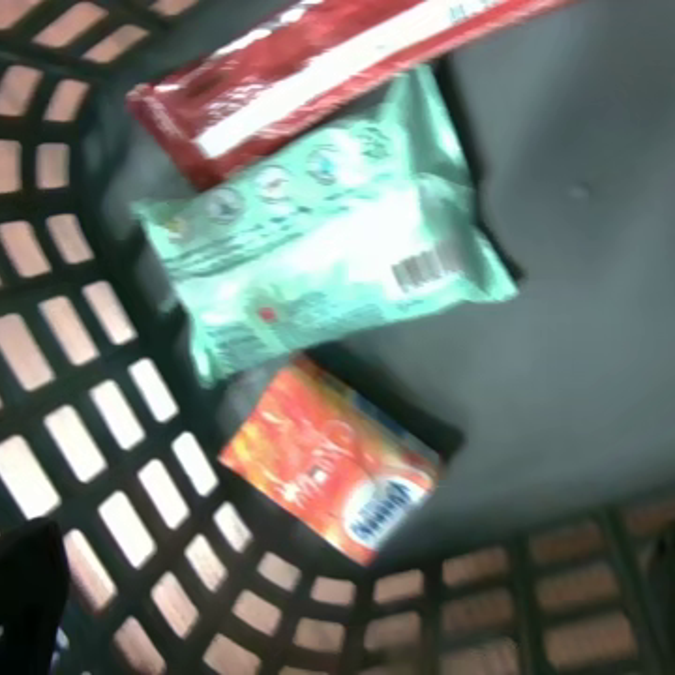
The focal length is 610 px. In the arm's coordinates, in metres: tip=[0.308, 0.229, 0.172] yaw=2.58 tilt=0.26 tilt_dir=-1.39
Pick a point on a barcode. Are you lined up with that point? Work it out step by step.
Barcode: at (430, 265)
Spot straight below the gripper: (419, 324)
Gap right in the picture: about 0.005 m
Gap up in the picture: about 0.028 m
Picture right, in the arm's axes = (cos(yaw), sin(yaw)) = (cos(2.58), sin(2.58)) = (-0.846, 0.533)
Picture up, in the arm's axes = (-sin(yaw), cos(yaw)) = (-0.533, -0.846)
Move = gap right * picture right + gap up * picture up = 0.005 * (-0.846, 0.533) + 0.028 * (-0.533, -0.846) = (-0.019, -0.021) m
New position = tip + move = (0.308, 0.229) + (-0.019, -0.021) = (0.289, 0.208) m
Distance to move = sqrt((-0.019)^2 + (-0.021)^2) = 0.028 m
Lined up (within 0.02 m)? 0.028 >= 0.02, so no
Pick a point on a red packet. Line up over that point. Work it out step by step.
Red packet: at (321, 450)
Spot straight below the gripper: (419, 324)
Gap right in the picture: about -0.033 m
Gap up in the picture: about -0.044 m
Picture right, in the arm's axes = (cos(yaw), sin(yaw)) = (cos(2.58), sin(2.58)) = (-0.846, 0.533)
Picture up, in the arm's axes = (-sin(yaw), cos(yaw)) = (-0.533, -0.846)
Move = gap right * picture right + gap up * picture up = -0.033 * (-0.846, 0.533) + (-0.044) * (-0.533, -0.846) = (0.051, 0.020) m
New position = tip + move = (0.308, 0.229) + (0.051, 0.020) = (0.359, 0.249) m
Distance to move = sqrt(0.051^2 + 0.020^2) = 0.055 m
Lined up to begin with (within 0.02 m)? 0.055 >= 0.02, so no
